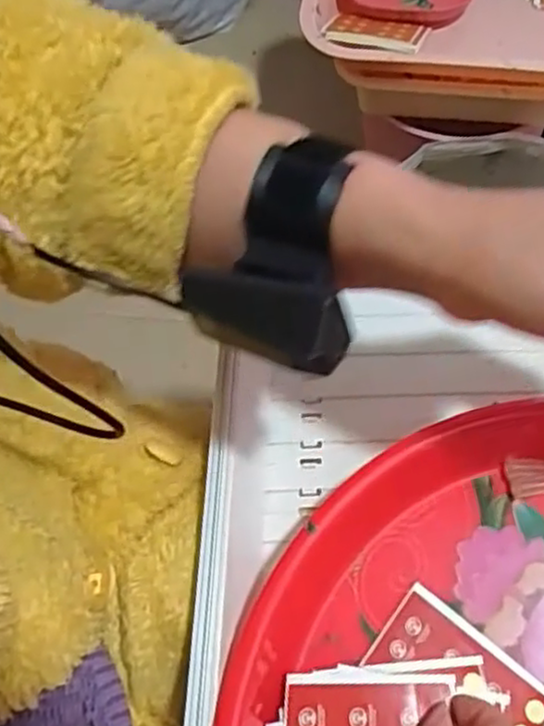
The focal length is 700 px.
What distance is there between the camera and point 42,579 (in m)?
0.310

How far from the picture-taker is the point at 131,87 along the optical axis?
0.889 ft

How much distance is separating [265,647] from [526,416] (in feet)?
0.565

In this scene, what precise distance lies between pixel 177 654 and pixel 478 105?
53.5 cm

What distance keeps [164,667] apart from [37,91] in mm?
277

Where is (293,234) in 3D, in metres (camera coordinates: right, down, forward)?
(0.009, -0.051, 0.270)

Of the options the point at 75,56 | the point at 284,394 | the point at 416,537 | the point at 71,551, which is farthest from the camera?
the point at 284,394

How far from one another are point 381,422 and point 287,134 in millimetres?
192

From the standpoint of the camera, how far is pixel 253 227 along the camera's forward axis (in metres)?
0.277

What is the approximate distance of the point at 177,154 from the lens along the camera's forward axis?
0.864 feet

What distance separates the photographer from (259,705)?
1.140ft

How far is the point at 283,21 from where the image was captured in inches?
43.78

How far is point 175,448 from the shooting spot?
1.323ft

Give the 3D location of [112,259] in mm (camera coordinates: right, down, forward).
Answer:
(-66, -45, 300)

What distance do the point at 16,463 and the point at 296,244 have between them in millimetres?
183

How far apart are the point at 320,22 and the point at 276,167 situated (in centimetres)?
43.0

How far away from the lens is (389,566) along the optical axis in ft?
1.205

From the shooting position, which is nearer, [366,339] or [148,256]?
[148,256]

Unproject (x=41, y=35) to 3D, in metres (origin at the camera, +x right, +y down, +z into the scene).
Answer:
(-0.090, -0.130, 0.275)

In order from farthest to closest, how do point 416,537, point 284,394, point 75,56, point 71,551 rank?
point 284,394 → point 416,537 → point 71,551 → point 75,56

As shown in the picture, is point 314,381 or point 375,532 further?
point 314,381

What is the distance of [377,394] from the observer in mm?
412
